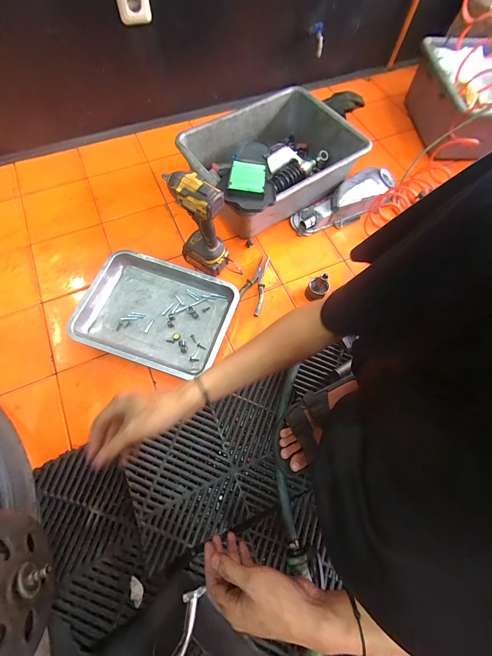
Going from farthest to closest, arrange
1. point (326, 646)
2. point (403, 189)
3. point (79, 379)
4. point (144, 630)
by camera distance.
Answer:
1. point (403, 189)
2. point (79, 379)
3. point (144, 630)
4. point (326, 646)

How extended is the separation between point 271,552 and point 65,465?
445 mm

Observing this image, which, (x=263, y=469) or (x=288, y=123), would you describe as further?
(x=288, y=123)

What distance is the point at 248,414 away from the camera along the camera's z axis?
585 millimetres

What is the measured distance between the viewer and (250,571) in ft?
0.970

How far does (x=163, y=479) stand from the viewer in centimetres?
52.1

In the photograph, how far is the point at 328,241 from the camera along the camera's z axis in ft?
2.447

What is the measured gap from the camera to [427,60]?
79.5cm

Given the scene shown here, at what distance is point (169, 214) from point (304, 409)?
65.5 centimetres

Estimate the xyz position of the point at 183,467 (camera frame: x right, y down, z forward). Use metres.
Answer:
(-0.131, 0.292, 0.533)

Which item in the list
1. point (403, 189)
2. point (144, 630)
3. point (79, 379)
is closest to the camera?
point (144, 630)

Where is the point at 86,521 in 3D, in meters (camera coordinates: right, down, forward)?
(-0.309, 0.374, 0.494)

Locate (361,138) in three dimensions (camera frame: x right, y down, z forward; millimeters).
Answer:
(320, -528, 705)

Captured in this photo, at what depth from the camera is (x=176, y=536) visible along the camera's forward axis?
484 mm

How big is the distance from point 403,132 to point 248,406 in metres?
1.072

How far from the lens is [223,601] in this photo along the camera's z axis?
0.304 meters

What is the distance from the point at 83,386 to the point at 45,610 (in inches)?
15.74

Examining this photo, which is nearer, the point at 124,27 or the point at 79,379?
the point at 79,379

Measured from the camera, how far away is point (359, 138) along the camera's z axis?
71.0cm

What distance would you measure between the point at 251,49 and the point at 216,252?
2.891 feet

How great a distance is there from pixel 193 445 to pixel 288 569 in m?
0.274

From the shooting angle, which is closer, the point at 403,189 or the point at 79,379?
the point at 79,379

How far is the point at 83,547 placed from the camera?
0.479m
